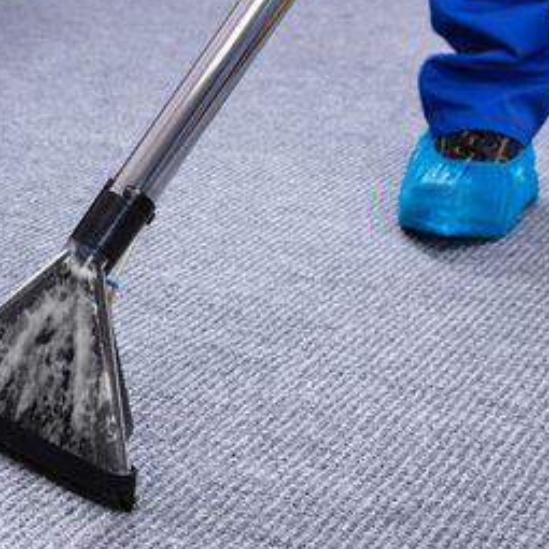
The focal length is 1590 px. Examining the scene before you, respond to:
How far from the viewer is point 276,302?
1214 mm

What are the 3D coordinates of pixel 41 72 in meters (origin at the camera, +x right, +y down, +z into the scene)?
(-0.28, -0.24, 1.93)

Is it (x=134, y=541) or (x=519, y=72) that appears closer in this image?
(x=134, y=541)

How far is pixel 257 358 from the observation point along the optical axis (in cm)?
111

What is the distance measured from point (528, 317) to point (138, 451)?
1.21ft

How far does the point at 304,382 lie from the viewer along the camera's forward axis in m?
1.07

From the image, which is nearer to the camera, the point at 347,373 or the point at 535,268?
the point at 347,373

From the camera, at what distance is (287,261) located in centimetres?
131

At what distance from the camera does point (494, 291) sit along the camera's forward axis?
4.10ft

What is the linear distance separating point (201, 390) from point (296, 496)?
0.15 meters

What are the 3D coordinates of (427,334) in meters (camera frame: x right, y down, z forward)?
(0.11, 0.04, 1.16)

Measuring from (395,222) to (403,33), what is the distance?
919 mm

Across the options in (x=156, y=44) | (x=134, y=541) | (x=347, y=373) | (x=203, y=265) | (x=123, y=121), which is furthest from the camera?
(x=156, y=44)

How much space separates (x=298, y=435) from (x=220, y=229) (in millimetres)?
418

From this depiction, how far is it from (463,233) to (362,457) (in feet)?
1.40

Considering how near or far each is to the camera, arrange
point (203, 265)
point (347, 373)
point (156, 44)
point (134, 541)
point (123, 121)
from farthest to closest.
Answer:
1. point (156, 44)
2. point (123, 121)
3. point (203, 265)
4. point (347, 373)
5. point (134, 541)

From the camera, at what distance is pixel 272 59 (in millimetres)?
2051

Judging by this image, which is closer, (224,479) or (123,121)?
(224,479)

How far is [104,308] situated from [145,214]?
0.19ft

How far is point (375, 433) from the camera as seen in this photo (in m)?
1.00

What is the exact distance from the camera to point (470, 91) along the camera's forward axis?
55.2 inches

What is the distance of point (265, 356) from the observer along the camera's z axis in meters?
1.11

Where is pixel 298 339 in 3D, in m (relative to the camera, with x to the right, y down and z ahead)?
(0.02, 0.05, 1.14)
